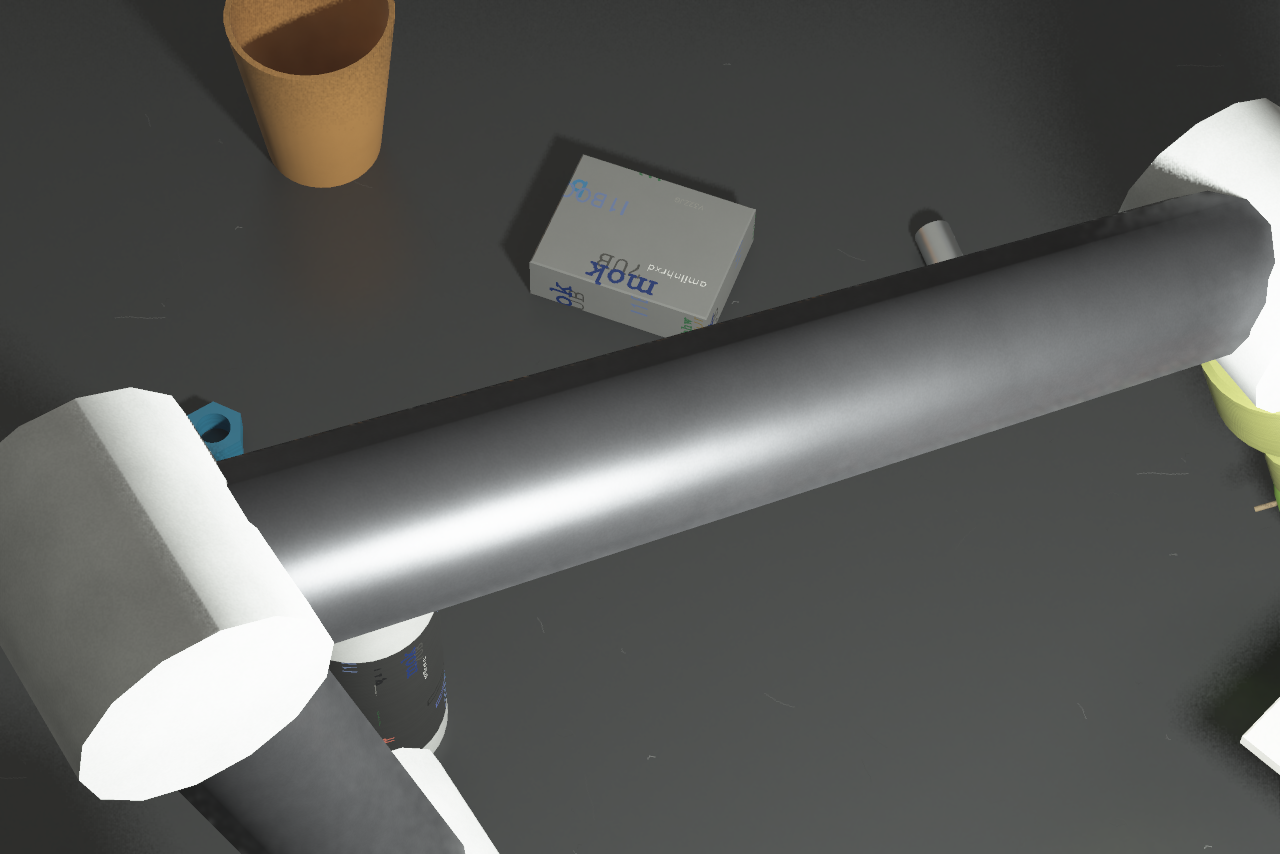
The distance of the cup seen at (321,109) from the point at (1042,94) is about 0.38 m.
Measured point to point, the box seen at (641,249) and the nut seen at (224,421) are 0.22 m apart.
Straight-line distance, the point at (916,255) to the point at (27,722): 0.49 m.
